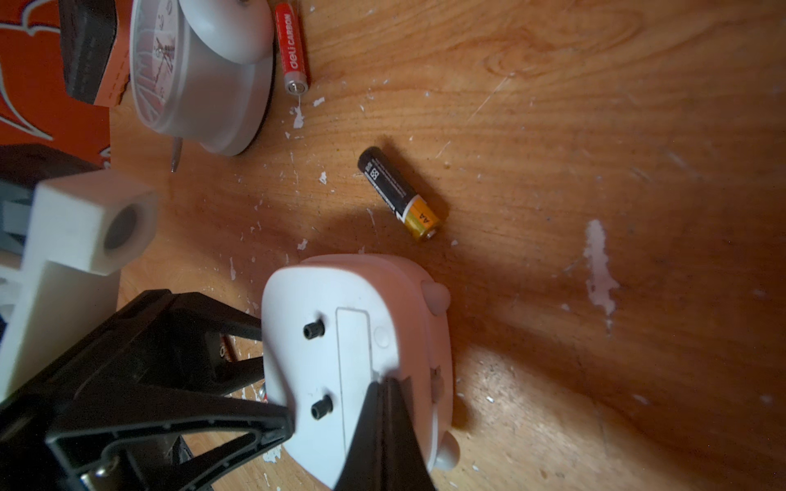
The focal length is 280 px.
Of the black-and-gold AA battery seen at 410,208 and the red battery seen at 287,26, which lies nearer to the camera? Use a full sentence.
Between the red battery seen at 287,26 and the black-and-gold AA battery seen at 410,208, the nearer to the camera turns out to be the black-and-gold AA battery.
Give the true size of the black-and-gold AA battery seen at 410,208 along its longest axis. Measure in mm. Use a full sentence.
Along its longest axis, the black-and-gold AA battery seen at 410,208 measures 49 mm.
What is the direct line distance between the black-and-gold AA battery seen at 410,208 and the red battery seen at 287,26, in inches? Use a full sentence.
The distance separating the black-and-gold AA battery seen at 410,208 and the red battery seen at 287,26 is roughly 5.3 in.
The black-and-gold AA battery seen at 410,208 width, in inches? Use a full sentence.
To fit around the black-and-gold AA battery seen at 410,208, the fingers should spread 0.5 in.
